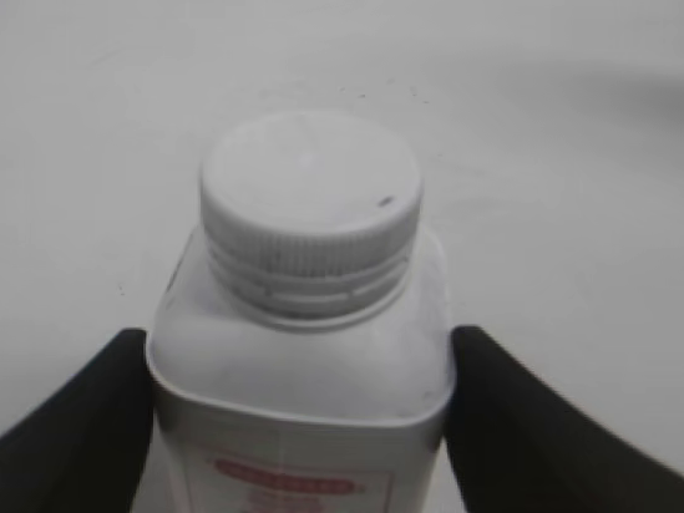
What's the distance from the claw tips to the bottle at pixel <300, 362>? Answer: Approximately 19 mm
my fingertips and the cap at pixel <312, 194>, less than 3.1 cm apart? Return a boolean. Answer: False
